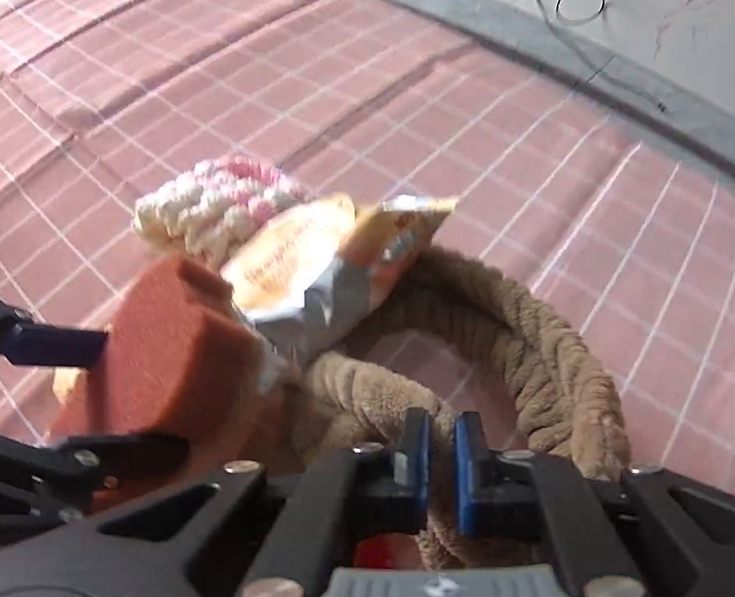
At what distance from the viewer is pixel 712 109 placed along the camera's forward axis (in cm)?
116.1

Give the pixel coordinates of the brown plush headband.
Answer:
[556,355]

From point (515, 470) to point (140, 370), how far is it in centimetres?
14.7

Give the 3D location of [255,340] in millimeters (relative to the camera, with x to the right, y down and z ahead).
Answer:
(-41, 15, 207)

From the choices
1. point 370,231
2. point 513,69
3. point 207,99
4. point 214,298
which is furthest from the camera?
point 513,69

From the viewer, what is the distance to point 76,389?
0.23 metres

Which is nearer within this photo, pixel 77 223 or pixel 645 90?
pixel 77 223

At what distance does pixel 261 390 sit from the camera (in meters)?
0.21

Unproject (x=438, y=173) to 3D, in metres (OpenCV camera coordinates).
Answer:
(0.048, -0.085, 0.389)

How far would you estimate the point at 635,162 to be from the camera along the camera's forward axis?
1.336ft

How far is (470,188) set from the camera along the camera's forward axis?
1.253ft

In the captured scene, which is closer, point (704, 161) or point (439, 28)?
point (439, 28)

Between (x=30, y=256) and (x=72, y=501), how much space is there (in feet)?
0.81

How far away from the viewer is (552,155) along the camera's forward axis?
1.330 feet

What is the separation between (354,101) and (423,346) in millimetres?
222

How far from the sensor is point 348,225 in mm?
262

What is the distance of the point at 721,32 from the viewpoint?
101.8 cm

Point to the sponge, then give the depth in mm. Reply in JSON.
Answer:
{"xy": [168, 355], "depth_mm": 195}

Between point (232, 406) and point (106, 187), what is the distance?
0.25m
